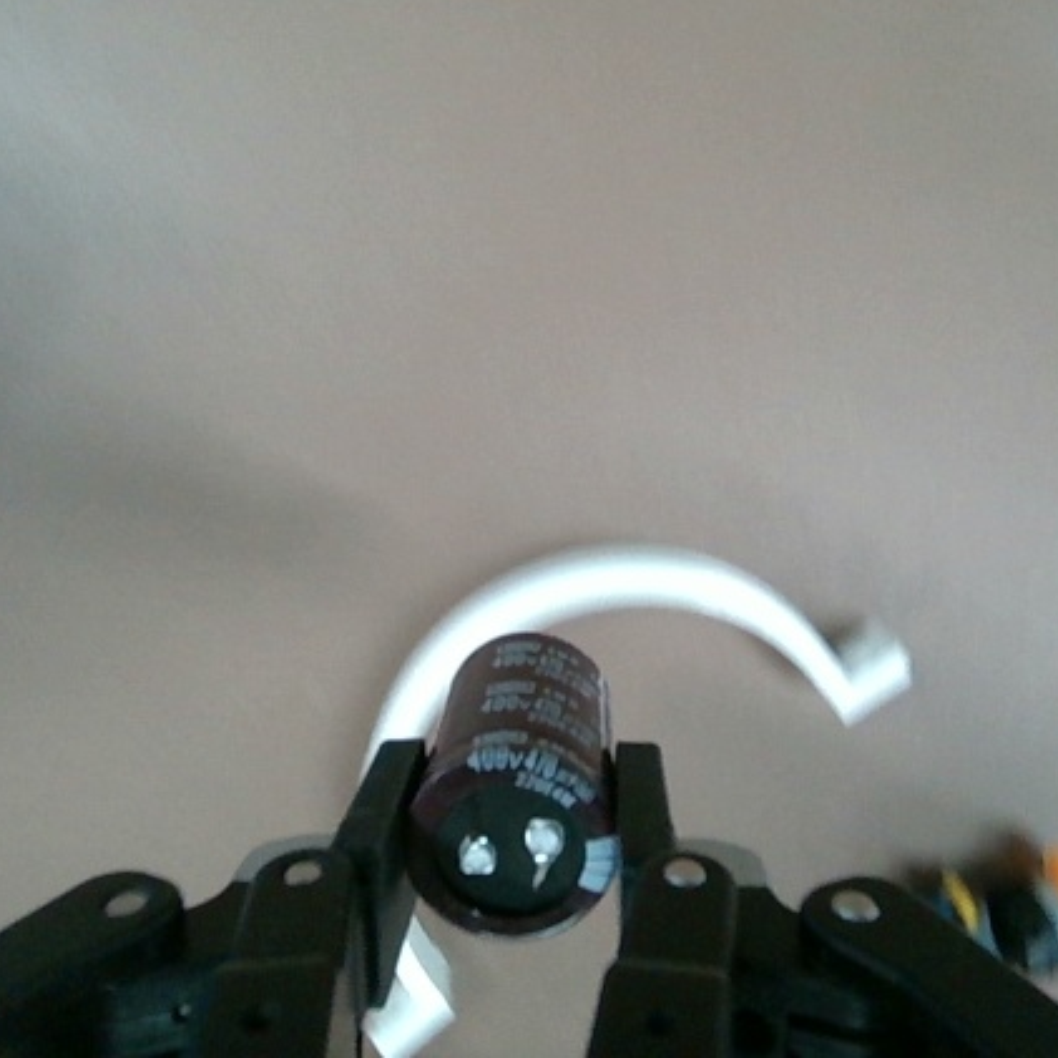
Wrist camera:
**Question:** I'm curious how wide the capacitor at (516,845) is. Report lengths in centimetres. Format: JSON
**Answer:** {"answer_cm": 2.7}

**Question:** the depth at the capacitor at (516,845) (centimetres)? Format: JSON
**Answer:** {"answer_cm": 13.4}

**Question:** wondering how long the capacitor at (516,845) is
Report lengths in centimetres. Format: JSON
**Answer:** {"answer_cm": 4.8}

